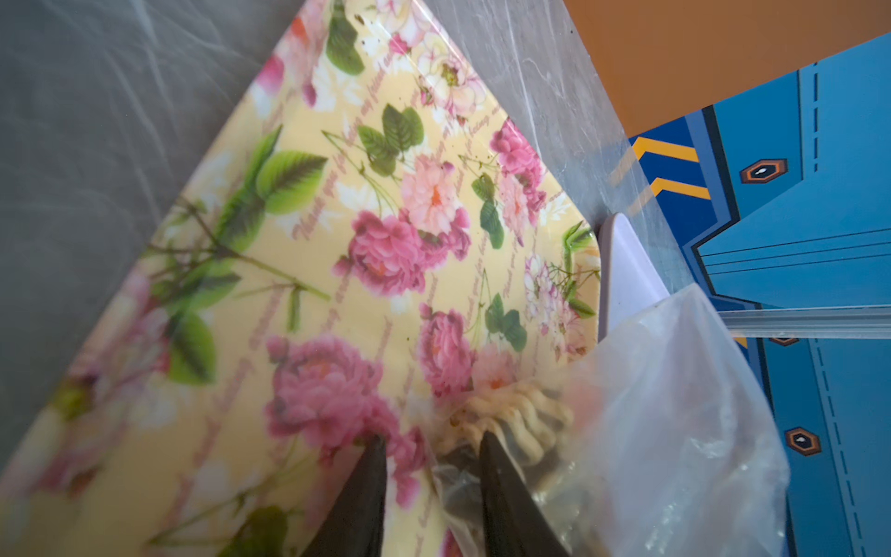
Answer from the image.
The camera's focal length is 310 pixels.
Estimate the gripper-frame move that brings the fingertips to the flowered tray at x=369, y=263.
(1) left by 0.023 m; down by 0.042 m; forward by 0.036 m
(2) right by 0.023 m; down by 0.042 m; forward by 0.036 m
(3) right by 0.023 m; up by 0.042 m; forward by 0.036 m
(4) left by 0.023 m; up by 0.042 m; forward by 0.036 m
4
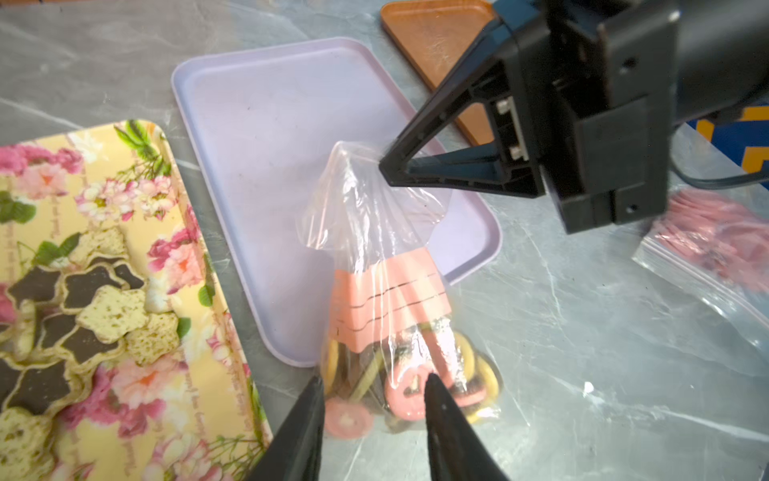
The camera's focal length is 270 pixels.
Estimate the gripper-frame move that brings the fingertips to the lilac tray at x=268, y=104.
(1) right by 0.112 m; up by 0.076 m; forward by 0.246 m
(2) left by 0.112 m; up by 0.076 m; forward by 0.246 m
(3) left by 0.112 m; down by 0.076 m; forward by 0.246 m
(4) right by 0.112 m; down by 0.076 m; forward by 0.246 m
2
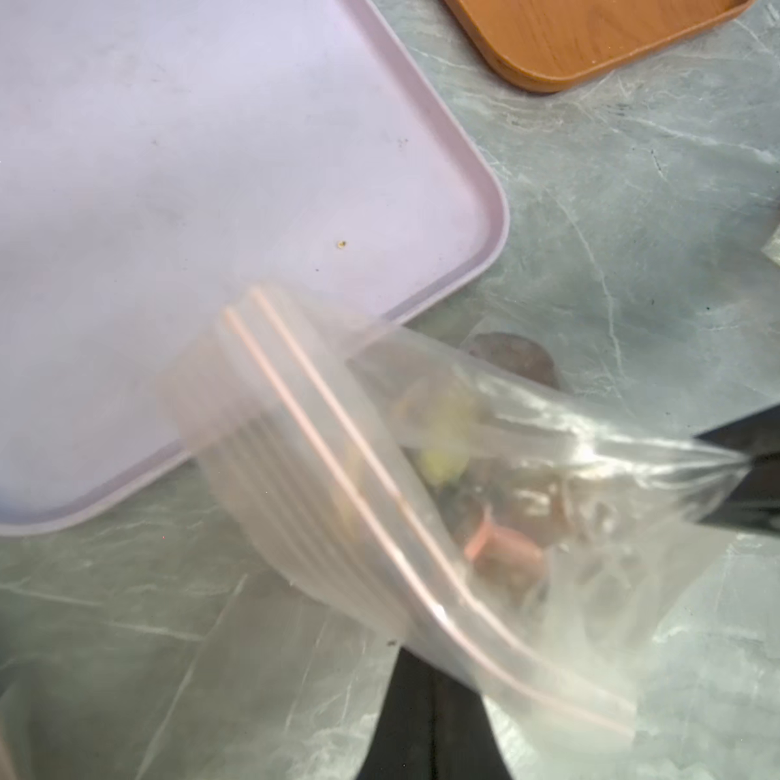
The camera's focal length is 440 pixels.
Estimate the gripper-frame move that brings the fingertips to the lilac tray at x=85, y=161.
(1) left by 0.133 m; down by 0.084 m; forward by 0.123 m
(2) left by 0.133 m; up by 0.084 m; forward by 0.123 m
(3) right by 0.133 m; up by 0.084 m; forward by 0.123 m
(4) right by 0.133 m; down by 0.084 m; forward by 0.123 m
2
